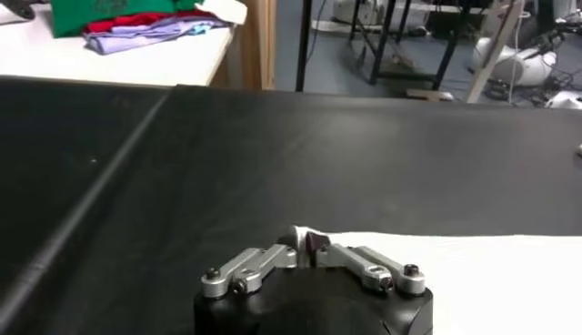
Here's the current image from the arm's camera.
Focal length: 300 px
> How far is the surface at (71, 246) from me, looking through this camera? (in centimeters) A rough figure will do.
The depth at the surface at (71, 246) is 22 centimetres.
> how far away is the surface at (378, 133) from the camera in this shot
(in centimeters) A rough figure will do.
The picture puts the surface at (378, 133) at a depth of 36 centimetres.
> What's the camera depth reading for the surface at (309, 75)? (in centimeters) A rough figure will do.
The surface at (309, 75) sits 232 centimetres from the camera.
> Please compare the surface at (440, 299) and the surface at (361, 112) and say which is nearer to the camera.
Between the surface at (440, 299) and the surface at (361, 112), the one closer to the camera is the surface at (440, 299).
> Checking: how far is the surface at (251, 124) from my camera right now? (in centimeters) A rough figure will do.
The camera sees the surface at (251, 124) at a depth of 36 centimetres.
